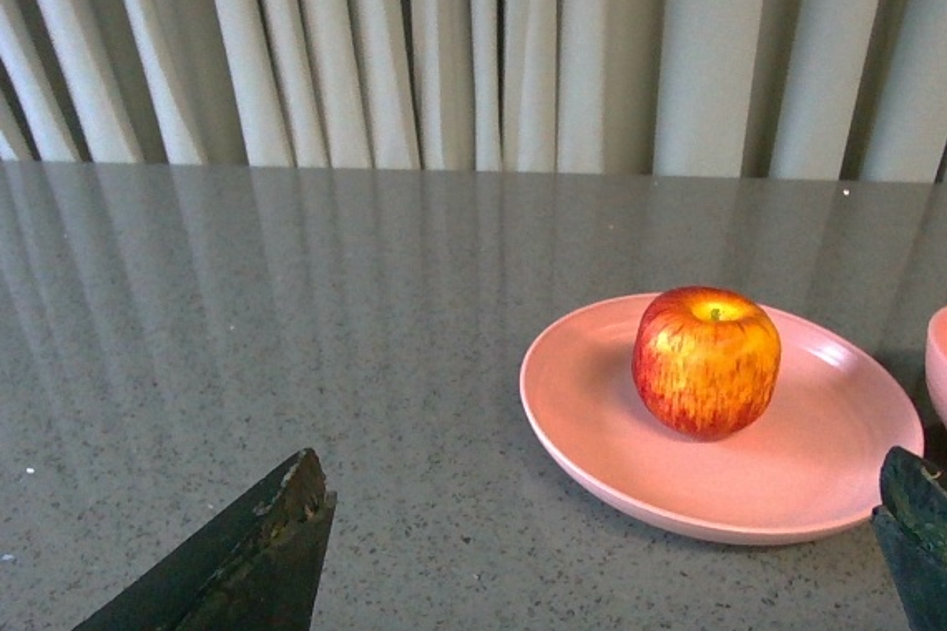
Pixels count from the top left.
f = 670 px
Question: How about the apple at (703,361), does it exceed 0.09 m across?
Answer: Nope

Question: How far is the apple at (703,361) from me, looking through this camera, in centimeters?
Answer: 30.1 cm

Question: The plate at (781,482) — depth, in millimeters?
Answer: 309 mm

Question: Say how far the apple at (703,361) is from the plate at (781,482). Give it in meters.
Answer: 0.070 m

